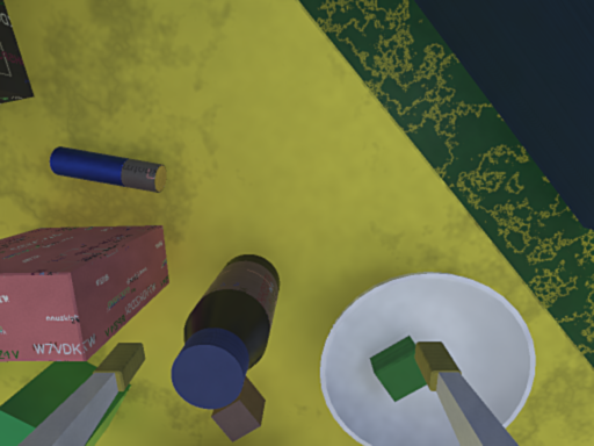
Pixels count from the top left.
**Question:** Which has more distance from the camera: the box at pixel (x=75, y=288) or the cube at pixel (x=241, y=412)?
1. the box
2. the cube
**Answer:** 2

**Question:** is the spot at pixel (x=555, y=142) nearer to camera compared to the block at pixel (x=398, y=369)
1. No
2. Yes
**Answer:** 1

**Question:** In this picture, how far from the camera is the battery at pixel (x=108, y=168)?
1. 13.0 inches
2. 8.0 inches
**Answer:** 2

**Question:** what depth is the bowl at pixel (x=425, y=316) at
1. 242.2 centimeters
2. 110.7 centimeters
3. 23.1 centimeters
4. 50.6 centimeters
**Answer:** 3

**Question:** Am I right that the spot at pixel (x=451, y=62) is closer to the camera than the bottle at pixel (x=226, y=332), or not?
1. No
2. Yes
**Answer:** 1

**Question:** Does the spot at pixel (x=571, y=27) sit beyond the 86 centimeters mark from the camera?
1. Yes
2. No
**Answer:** 2

